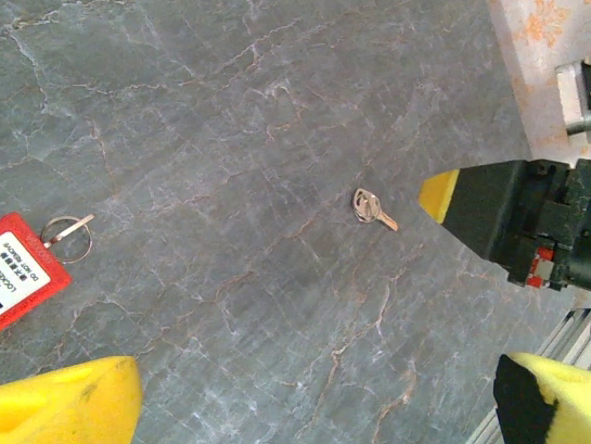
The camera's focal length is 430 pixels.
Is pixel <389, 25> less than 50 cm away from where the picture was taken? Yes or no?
Yes
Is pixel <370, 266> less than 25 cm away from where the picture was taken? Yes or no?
No
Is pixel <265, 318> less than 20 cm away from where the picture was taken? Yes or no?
No
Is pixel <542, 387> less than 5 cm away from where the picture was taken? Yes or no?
No
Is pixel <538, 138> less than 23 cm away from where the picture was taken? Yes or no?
No
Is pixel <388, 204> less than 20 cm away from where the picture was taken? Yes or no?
No
